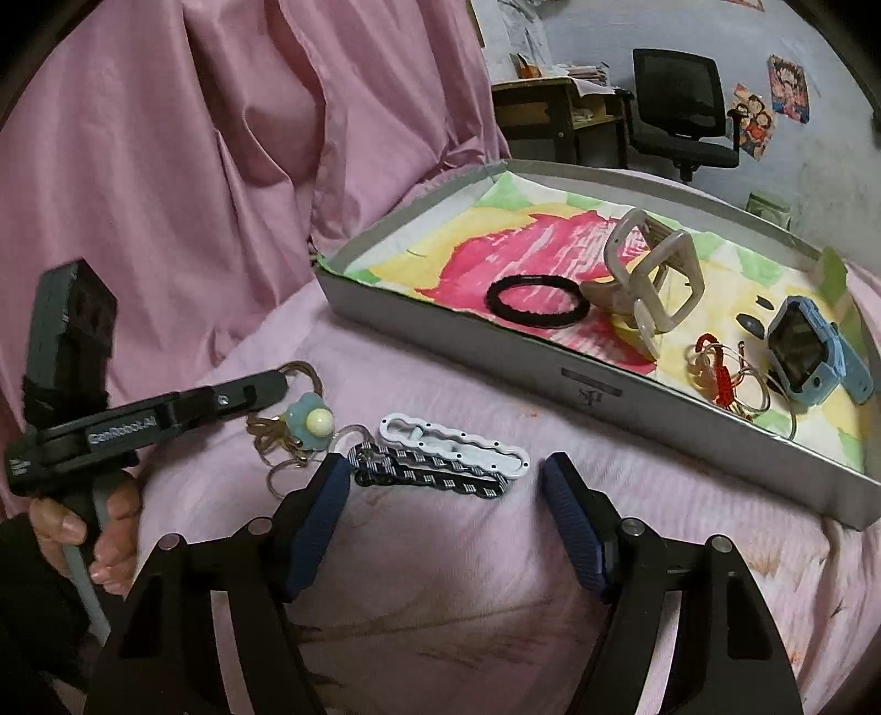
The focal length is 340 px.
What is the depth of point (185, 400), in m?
0.116
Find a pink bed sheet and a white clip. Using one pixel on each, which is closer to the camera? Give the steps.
Pink bed sheet: pixel (441, 604), depth ≈ 8.0 cm
White clip: pixel (402, 430), depth ≈ 12.5 cm
Comparison: 8.0 < 12.5
Closer: pink bed sheet
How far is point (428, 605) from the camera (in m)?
0.080
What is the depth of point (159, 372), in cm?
34.8
